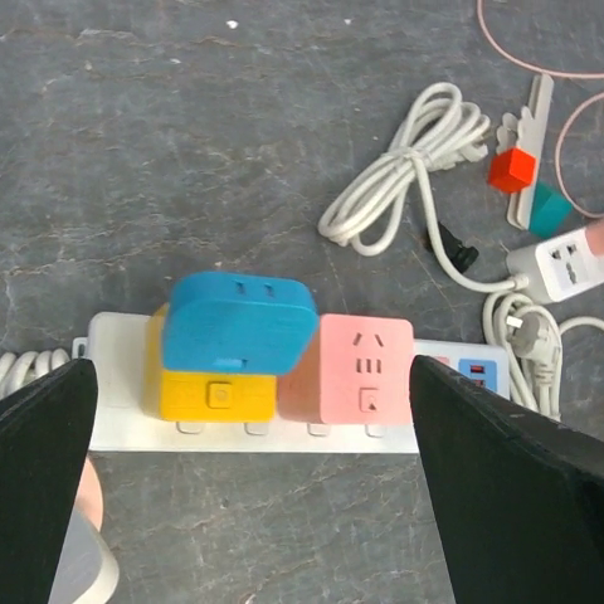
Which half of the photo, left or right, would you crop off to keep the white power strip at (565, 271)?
Left
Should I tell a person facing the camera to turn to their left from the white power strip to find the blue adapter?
No
